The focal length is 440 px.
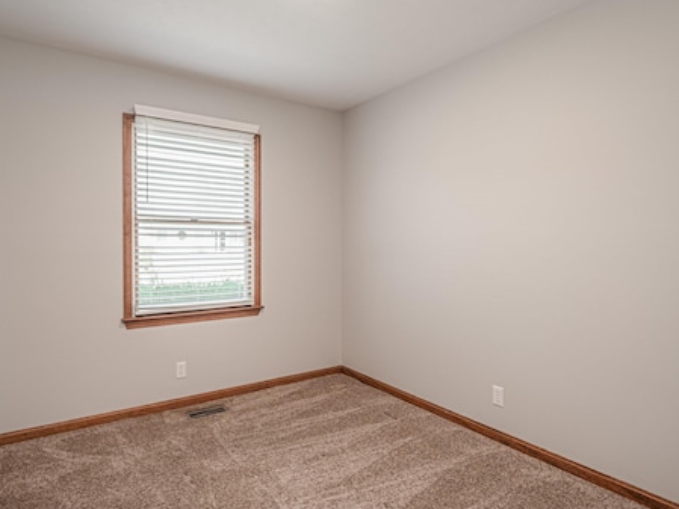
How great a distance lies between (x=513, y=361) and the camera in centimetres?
294

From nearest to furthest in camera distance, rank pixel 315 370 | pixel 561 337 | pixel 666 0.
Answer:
pixel 666 0
pixel 561 337
pixel 315 370

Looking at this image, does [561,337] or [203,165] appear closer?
[561,337]

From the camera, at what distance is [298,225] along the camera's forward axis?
4098mm

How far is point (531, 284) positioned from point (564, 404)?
0.71 metres

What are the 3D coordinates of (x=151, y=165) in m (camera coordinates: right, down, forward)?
(-1.44, -0.68, 3.27)

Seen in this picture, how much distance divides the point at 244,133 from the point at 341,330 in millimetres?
2105

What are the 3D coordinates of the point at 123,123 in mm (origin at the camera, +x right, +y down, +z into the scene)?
(-1595, -970, 3127)

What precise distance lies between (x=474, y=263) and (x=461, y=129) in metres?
0.96

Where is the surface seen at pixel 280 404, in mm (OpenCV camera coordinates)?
(-484, 1196, 3553)

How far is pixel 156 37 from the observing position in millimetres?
2715

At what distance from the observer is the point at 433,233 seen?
345cm

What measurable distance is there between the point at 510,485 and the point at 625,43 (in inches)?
94.7

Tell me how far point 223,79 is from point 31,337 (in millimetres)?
2336

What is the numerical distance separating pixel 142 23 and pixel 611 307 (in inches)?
122

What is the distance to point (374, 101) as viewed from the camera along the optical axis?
4.00 m

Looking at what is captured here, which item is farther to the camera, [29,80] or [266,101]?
[266,101]

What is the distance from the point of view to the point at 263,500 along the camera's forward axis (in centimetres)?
226

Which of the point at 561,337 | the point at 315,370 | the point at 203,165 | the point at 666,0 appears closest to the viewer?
the point at 666,0

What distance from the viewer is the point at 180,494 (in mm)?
2275

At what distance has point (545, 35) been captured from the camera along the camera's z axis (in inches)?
106

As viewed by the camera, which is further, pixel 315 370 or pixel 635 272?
pixel 315 370

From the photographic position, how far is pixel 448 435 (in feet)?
10.1
